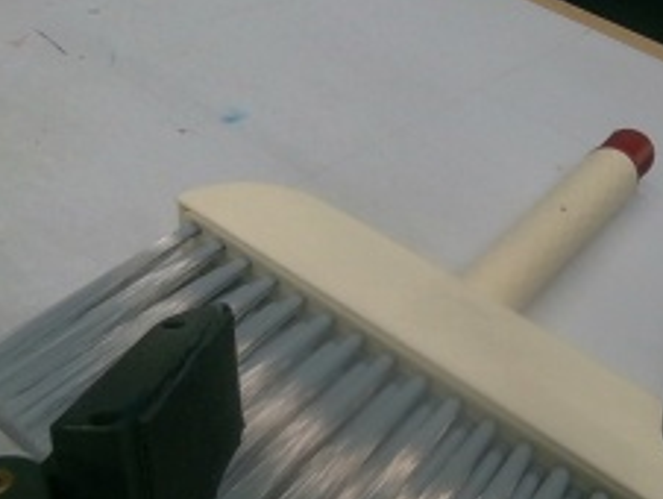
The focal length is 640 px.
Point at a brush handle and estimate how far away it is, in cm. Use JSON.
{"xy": [552, 230], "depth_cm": 20.9}
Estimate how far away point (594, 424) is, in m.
0.15
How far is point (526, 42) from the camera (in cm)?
36.9
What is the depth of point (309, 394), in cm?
15.1
